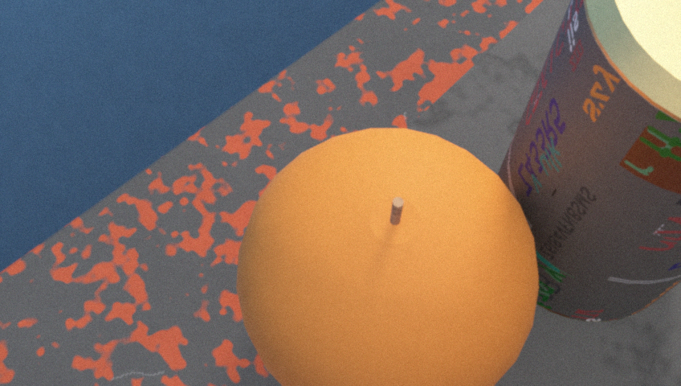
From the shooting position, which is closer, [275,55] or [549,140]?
[549,140]

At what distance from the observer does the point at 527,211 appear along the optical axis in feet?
0.674

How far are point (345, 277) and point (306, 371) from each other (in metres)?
0.027

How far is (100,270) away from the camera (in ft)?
0.818

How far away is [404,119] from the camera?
27.5cm

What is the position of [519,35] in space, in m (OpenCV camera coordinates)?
(0.071, -0.062, 0.291)

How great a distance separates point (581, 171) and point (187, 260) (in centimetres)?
13.8

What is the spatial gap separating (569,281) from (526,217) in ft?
0.078

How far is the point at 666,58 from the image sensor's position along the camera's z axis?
0.137m

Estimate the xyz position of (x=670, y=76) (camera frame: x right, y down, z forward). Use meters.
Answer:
(0.061, -0.022, 0.136)

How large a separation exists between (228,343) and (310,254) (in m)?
0.080

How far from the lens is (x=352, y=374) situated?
17.1 centimetres

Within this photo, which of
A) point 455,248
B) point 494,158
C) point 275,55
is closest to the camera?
point 455,248

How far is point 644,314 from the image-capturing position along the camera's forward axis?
24.1 cm

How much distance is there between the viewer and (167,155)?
269 mm

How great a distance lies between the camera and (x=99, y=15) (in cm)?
64.8

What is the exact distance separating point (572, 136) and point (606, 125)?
0.046ft

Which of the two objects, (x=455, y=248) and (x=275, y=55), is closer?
(x=455, y=248)

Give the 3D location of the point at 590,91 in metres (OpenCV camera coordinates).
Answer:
(0.052, -0.021, 0.153)

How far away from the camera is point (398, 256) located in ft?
0.553

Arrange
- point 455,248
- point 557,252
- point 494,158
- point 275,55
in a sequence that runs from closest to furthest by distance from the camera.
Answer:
point 455,248 → point 557,252 → point 494,158 → point 275,55

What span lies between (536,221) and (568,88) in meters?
0.052
